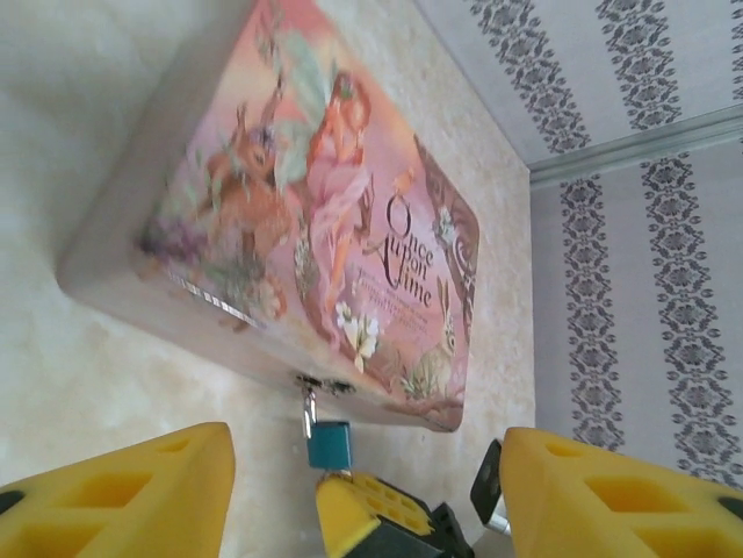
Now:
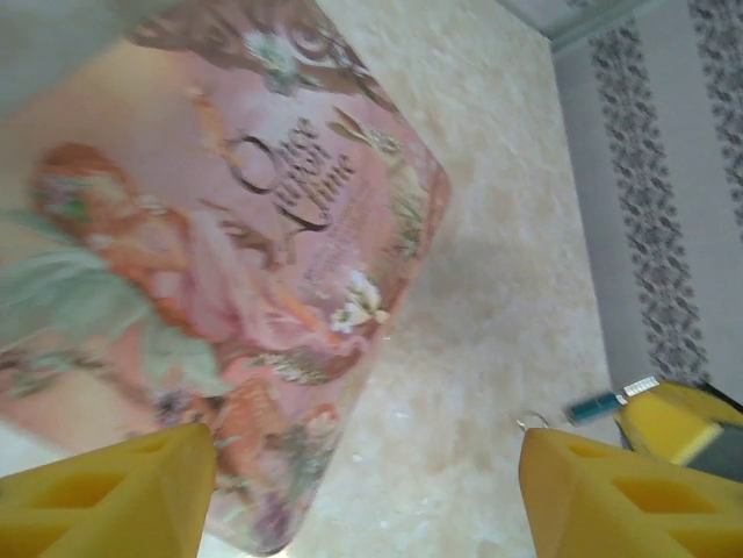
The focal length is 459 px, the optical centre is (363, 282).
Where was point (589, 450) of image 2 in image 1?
on the gripper
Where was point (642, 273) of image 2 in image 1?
[578, 390]
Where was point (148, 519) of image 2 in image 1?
on the gripper
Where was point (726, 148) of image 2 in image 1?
[661, 293]
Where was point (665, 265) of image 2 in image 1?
[600, 386]
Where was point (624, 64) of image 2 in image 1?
[586, 207]
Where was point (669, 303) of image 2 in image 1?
[599, 423]
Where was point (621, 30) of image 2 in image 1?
[588, 182]
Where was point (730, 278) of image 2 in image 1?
[655, 408]
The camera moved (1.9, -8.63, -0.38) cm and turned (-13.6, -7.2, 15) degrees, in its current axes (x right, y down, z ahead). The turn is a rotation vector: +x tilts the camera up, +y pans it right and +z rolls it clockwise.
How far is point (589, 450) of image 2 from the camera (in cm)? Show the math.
Match in image 1: it moves with the camera, so can't triangulate
Depth ≈ 8.0 cm
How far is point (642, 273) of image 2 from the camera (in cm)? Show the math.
Match in image 1: (578, 390)
Lens distortion: small
Without the rotation = (578, 390) rotated by (13.6, 7.2, -15) degrees = (657, 214)
Parallax in y = 214 − 273 = -59 px
Pixels from centre = 214 − 282 = -68 px
Depth = (focal length × move down − pixels from centre × move ahead) ÷ parallax = (459 × (-8.63) − (-68) × (-0.38)) ÷ (-59) = (-3961.17 − 25.84) ÷ (-59) = -3987.01 ÷ (-59) = 67.6 cm
